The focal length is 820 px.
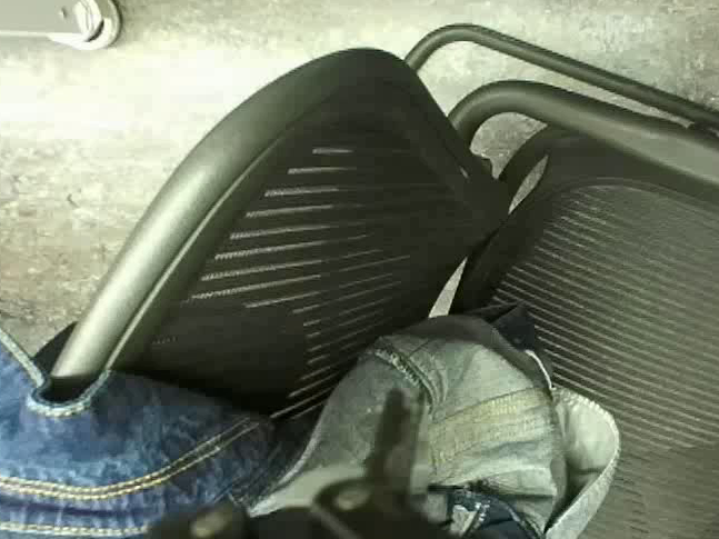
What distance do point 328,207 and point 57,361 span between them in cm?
13.3

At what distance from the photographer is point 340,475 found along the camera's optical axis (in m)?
0.418

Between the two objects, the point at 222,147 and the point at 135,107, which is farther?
the point at 135,107

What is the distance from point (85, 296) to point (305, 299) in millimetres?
1033

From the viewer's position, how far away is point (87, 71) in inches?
50.26

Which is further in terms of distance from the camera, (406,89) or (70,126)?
(70,126)

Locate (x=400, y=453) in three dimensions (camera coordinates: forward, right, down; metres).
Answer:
(0.129, 0.007, 0.029)

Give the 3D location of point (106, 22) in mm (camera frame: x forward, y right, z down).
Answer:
(1205, -340, -337)

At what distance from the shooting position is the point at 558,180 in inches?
30.68

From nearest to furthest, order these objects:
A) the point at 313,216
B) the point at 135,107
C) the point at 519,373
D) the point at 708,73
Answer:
the point at 313,216
the point at 519,373
the point at 708,73
the point at 135,107

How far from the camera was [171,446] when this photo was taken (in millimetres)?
344

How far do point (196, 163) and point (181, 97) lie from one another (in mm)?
971

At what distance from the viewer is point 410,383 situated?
0.494 meters

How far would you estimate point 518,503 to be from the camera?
549 mm

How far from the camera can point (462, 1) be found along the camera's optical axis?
45.35 inches

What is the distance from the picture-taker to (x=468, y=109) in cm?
65.7

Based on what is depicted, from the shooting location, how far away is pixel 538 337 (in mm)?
858

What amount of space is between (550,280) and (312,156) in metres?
0.522

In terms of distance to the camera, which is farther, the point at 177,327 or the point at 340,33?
the point at 340,33

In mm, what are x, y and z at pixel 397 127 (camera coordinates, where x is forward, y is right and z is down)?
(411, 20, -71)

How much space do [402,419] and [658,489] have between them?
837 millimetres

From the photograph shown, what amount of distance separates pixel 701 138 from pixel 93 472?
0.439 meters

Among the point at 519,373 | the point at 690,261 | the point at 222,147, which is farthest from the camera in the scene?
the point at 690,261
